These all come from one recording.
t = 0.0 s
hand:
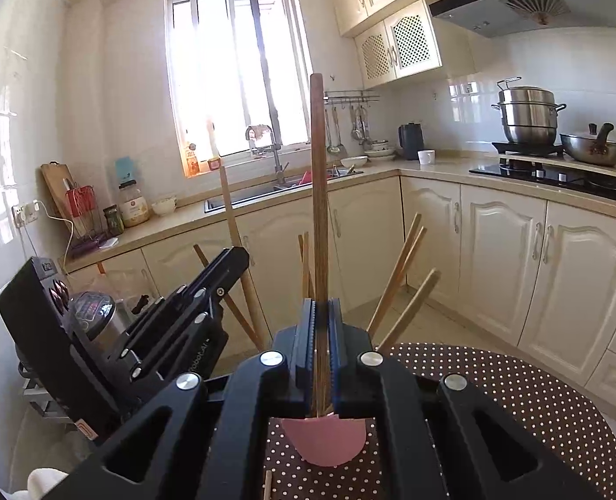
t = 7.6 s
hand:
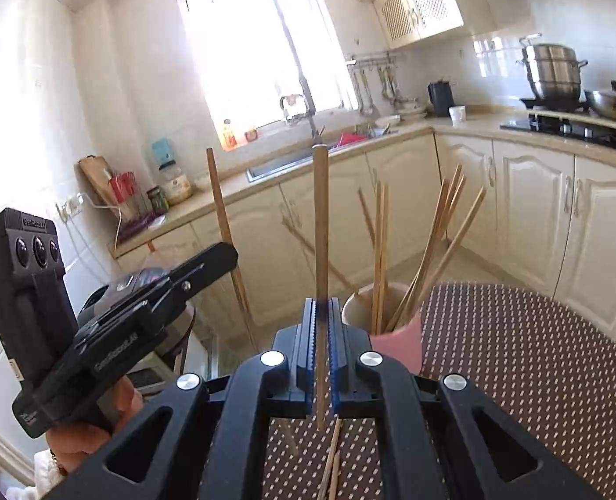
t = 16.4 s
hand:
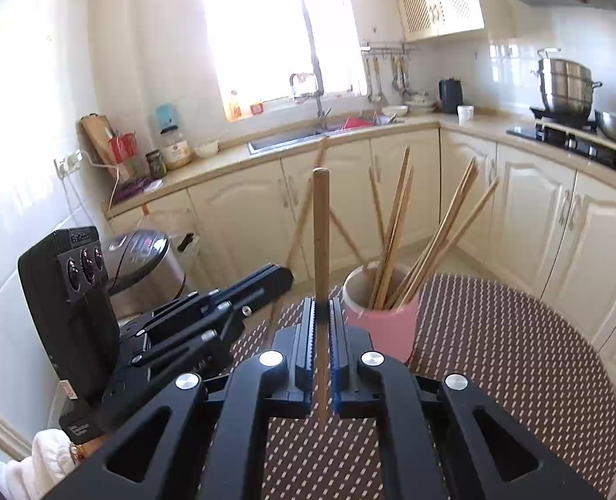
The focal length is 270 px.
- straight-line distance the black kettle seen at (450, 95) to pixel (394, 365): 183.7 cm
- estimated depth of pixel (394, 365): 7.8 cm
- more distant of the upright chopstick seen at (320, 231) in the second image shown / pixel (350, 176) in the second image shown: Pixel (350, 176) in the second image shown
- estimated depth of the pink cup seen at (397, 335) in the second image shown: 22.9 cm
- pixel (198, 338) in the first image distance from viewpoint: 11.5 cm
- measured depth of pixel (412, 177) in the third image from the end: 124.8 cm
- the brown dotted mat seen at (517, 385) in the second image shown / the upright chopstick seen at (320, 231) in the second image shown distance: 30.1 cm
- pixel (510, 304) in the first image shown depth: 88.2 cm
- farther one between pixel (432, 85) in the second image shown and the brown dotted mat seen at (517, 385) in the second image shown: Pixel (432, 85) in the second image shown
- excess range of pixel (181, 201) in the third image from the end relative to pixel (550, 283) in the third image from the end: 77.7 cm
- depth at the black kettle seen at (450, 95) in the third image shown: 133.7 cm
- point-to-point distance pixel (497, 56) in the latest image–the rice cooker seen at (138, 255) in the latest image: 207.9 cm
